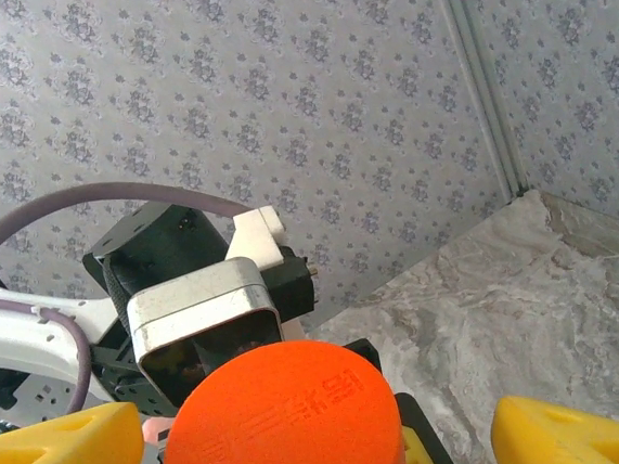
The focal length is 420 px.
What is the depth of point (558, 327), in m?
0.561
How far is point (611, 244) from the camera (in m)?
0.622
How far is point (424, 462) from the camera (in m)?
0.142
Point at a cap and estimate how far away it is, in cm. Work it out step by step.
Position in the image: (284, 416)
Endpoints: (170, 429), (401, 429)
Span in pixels = 401 − 170 = 231 px
Actual span ≈ 4.8 cm
Distance from the camera = focal length × actual span ÷ span in pixels = 420 × 4.8 ÷ 231 = 8.7 cm
